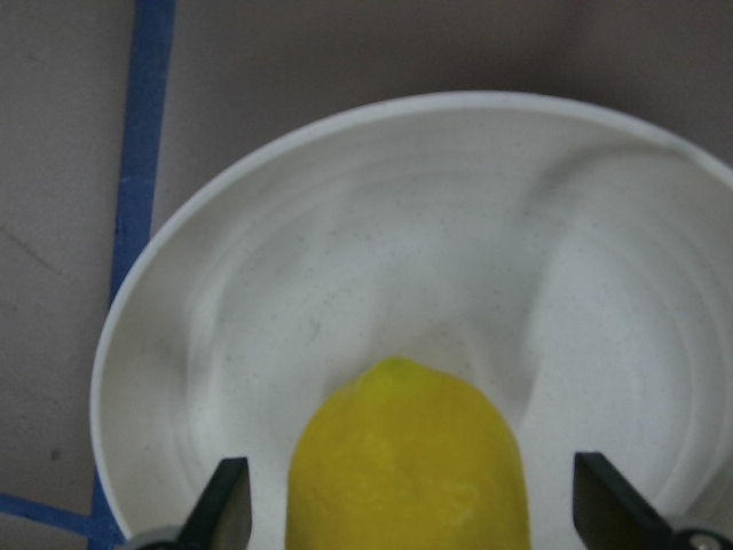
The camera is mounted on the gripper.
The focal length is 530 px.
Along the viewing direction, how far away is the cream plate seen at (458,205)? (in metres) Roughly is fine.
0.14 metres
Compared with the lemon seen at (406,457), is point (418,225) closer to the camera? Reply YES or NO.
NO
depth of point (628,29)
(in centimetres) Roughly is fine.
12 centimetres
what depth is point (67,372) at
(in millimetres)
172 millimetres
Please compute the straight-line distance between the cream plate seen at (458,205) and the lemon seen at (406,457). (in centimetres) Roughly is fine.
6 centimetres
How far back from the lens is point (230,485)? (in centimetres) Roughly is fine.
13 centimetres
